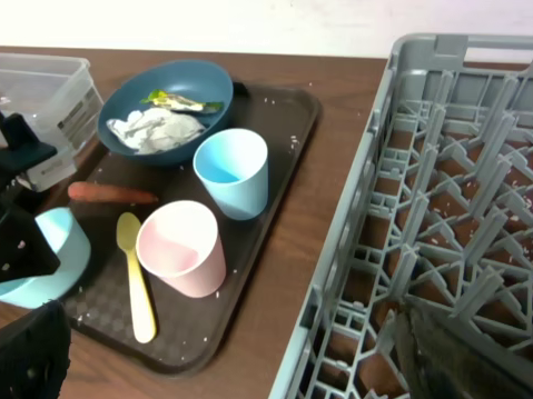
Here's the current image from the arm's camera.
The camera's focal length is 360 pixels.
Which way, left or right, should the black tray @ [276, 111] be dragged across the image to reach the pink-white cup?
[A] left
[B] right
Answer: A
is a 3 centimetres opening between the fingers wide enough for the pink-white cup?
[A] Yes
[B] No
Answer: B
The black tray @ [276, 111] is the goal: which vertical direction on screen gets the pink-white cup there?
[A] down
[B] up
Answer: B
